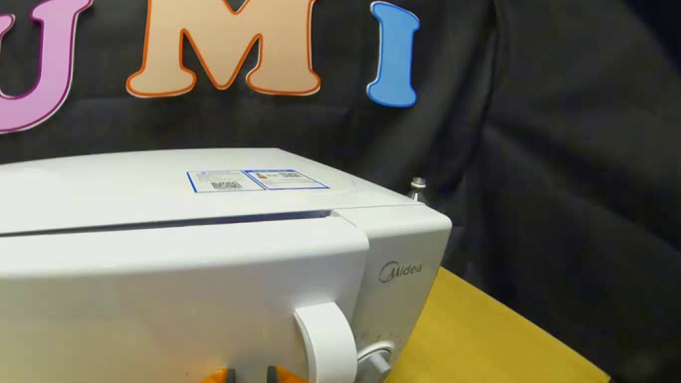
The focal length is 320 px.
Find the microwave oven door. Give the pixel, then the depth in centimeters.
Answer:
[89, 336], 8.2 centimeters

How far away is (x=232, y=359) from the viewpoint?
0.390 feet

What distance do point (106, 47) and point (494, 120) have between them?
0.91 metres

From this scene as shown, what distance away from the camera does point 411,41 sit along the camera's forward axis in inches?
25.90

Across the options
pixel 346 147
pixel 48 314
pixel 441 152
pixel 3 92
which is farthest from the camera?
pixel 441 152

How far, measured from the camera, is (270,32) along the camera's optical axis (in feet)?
1.66

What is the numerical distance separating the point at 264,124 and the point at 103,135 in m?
0.29

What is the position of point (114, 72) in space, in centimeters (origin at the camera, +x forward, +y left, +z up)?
(39.7, 34.5, 24.6)

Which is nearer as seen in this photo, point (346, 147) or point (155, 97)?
point (155, 97)

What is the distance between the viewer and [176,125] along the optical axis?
48.1 cm

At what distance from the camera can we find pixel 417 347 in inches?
14.62

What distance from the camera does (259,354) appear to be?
4.95 inches

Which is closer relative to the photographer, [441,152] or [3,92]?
[3,92]

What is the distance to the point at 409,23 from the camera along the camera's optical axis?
2.094 ft

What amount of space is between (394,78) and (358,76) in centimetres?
9.2

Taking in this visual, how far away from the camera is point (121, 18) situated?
0.37 metres

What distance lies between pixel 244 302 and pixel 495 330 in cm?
47.0

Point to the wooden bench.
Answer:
(487, 366)

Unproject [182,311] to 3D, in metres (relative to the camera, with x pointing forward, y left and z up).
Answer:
(0.102, 0.058, -0.052)
